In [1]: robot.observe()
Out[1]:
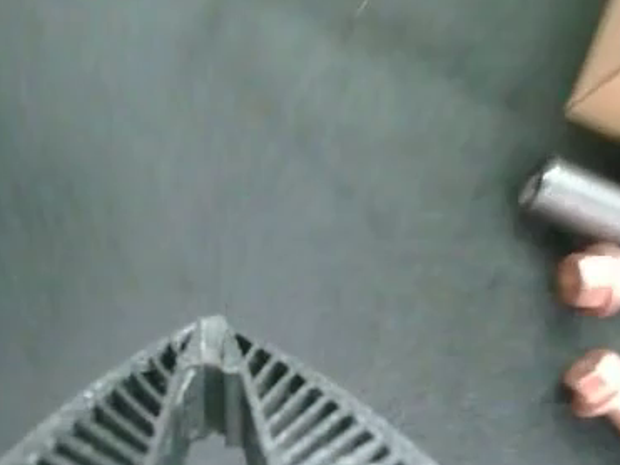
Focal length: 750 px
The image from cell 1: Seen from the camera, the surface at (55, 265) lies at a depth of 19.1 centimeters.
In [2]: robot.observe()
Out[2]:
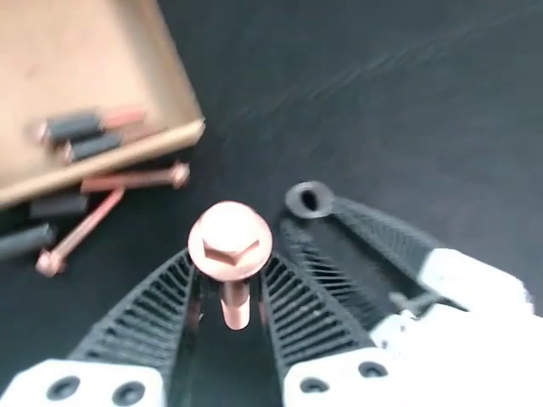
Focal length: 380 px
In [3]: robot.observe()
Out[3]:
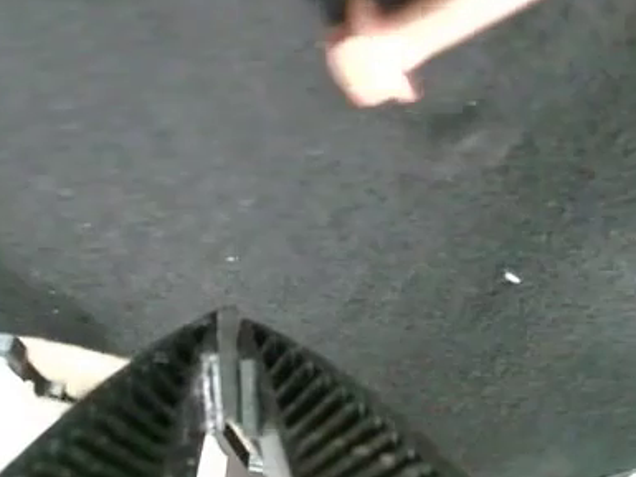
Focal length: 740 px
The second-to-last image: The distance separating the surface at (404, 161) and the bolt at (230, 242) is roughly 25.5 centimeters.
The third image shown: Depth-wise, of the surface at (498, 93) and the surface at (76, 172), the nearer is the surface at (498, 93).
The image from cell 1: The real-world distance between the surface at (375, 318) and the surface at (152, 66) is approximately 9.2 centimeters.
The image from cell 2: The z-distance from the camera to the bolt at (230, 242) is 10.1 centimeters.
